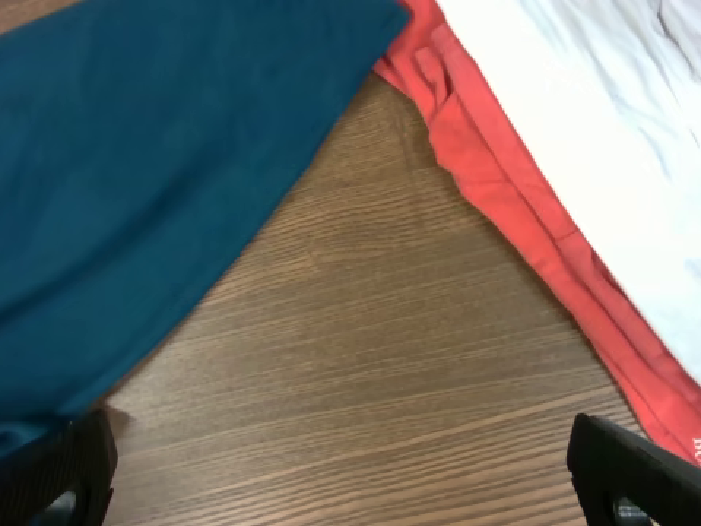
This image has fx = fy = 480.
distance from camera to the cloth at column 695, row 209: 26.7 centimeters.
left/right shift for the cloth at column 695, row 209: Right by 19.5 centimeters.
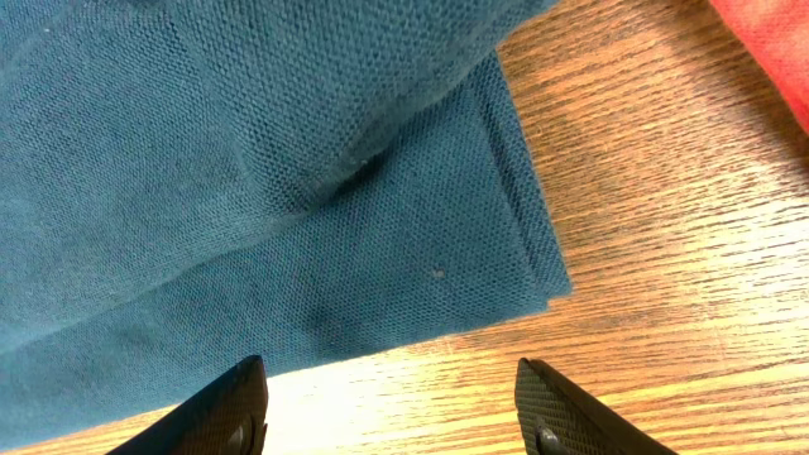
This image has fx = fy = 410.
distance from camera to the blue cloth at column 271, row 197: 7.7 centimeters.
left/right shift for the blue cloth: Left by 2.4 centimeters.
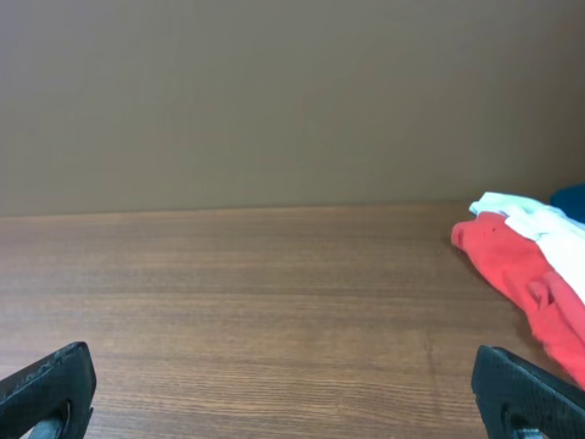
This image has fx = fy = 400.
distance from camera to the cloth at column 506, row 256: 41.5 centimeters.
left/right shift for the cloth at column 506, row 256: Right by 22.4 centimeters.
